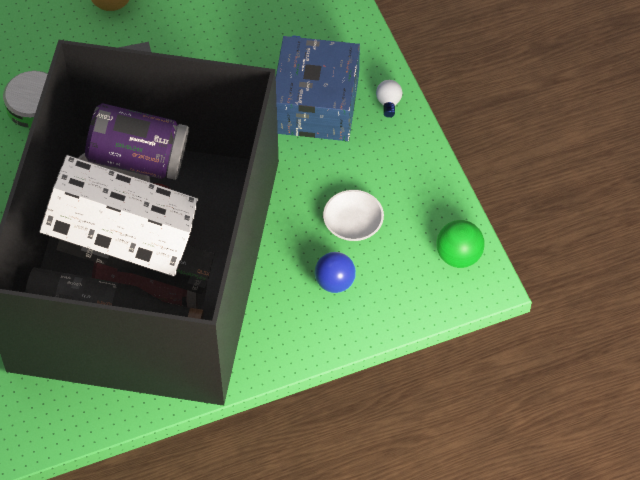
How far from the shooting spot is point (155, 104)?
2508mm

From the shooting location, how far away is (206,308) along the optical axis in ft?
8.05

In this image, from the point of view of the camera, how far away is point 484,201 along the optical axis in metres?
3.47

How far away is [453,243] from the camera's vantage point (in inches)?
96.13

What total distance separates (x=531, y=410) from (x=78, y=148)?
1.06 metres

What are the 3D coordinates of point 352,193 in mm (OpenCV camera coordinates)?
(46, -66, 2537)

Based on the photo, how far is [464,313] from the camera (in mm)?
2453

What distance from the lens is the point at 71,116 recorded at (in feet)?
8.33

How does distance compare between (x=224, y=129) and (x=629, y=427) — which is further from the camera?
(x=629, y=427)

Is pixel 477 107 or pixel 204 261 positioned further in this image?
pixel 477 107

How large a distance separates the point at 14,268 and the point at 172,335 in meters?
0.26

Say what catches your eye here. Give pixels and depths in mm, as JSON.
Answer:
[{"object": "bowl", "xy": [353, 215], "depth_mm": 2533}, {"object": "ball", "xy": [460, 243], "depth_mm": 2439}]

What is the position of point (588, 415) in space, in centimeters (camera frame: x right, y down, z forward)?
(48.5, 31.7, 322.4)

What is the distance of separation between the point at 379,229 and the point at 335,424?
2.542ft

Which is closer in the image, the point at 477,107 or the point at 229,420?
the point at 229,420

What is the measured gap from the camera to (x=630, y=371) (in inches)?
128.77

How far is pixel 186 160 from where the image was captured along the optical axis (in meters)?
2.58

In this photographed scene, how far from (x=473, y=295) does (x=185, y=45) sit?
604mm
